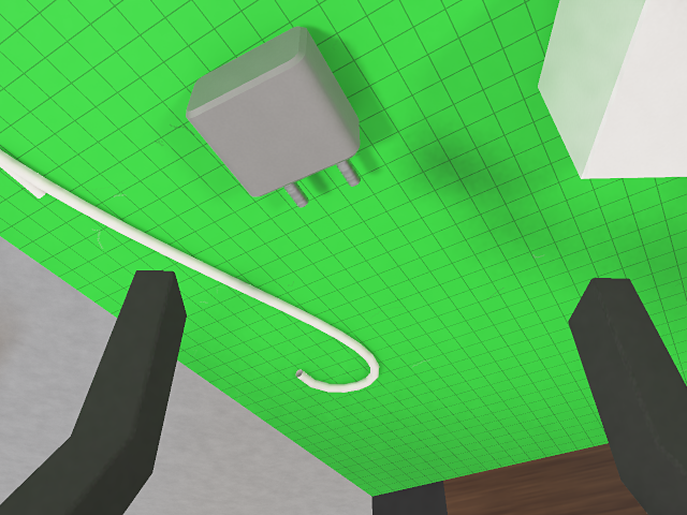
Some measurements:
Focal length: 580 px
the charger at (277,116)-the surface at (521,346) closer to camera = The charger at (277,116)
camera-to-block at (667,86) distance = 12.3 cm
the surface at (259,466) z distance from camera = 230.6 cm
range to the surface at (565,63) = 15.0 cm
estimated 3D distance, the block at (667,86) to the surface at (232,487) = 261.0 cm
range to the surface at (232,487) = 246.1 cm
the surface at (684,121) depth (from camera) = 13.0 cm
